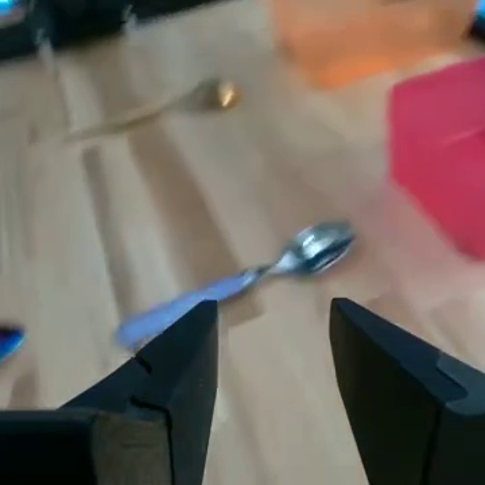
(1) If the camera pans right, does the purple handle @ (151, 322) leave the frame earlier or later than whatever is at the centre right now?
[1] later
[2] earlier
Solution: 2
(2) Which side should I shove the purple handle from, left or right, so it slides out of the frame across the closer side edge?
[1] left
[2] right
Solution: 2
